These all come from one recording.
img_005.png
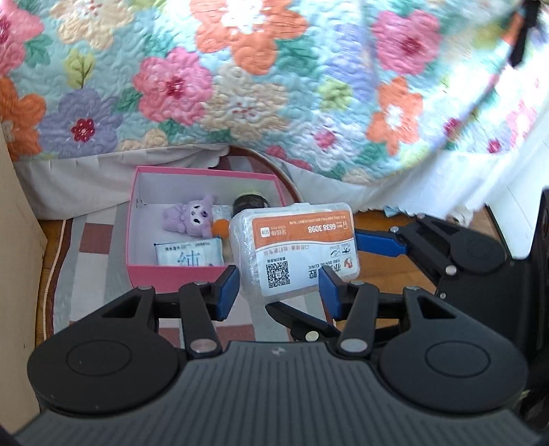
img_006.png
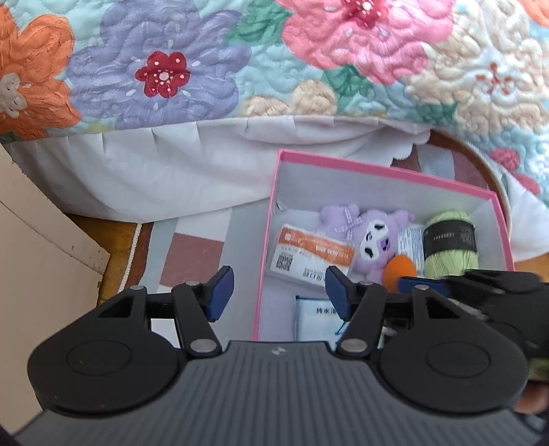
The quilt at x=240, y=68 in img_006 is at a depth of 20.7 centimeters.
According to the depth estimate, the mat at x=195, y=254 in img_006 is 28.8 centimeters from the camera.
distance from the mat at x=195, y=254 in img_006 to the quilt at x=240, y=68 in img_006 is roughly 20.7 centimeters
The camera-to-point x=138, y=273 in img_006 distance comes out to 26.9 centimeters.
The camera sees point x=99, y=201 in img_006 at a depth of 25.1 centimeters.
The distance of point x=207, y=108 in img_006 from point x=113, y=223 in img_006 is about 20.5 centimeters.
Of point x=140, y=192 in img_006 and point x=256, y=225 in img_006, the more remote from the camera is point x=256, y=225 in img_006.
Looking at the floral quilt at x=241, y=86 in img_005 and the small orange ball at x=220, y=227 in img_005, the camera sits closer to the floral quilt.
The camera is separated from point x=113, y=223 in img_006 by 29.6 centimeters.
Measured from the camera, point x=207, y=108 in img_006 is 22.2 centimeters away.
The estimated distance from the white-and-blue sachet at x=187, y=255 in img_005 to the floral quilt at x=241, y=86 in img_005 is 29.3 centimeters.
